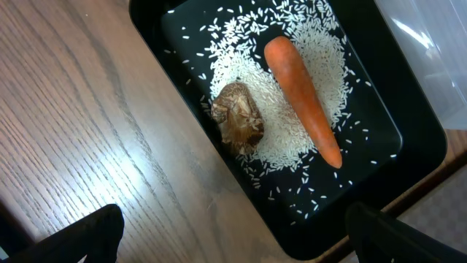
- Could you estimate how far the shallow black tray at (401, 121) is from the fingertips of the gripper (mm)? Just the number.
= 239
- Could you estimate how far the smooth tapered orange carrot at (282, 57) is from the fingertips of the gripper (mm)? Just the number.
= 157
